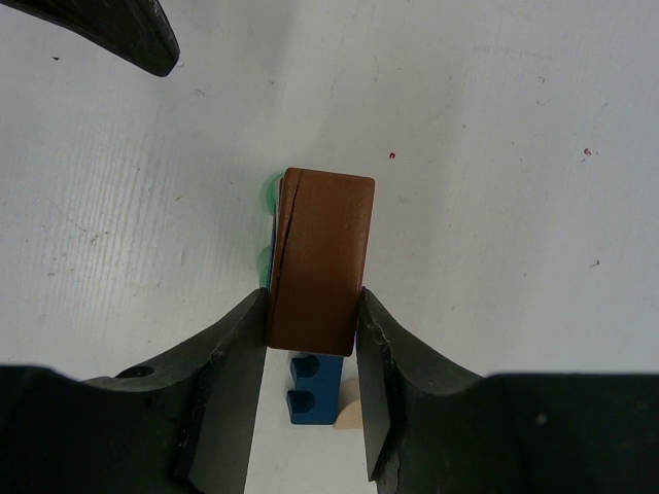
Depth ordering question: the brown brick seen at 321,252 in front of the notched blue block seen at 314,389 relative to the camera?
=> Yes.
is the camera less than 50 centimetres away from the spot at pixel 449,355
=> Yes.
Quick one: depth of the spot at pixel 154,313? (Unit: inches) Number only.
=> 10.4
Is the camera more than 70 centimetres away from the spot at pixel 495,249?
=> No.
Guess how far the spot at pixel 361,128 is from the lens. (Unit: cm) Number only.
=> 27.4
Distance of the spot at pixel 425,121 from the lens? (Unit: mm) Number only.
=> 283
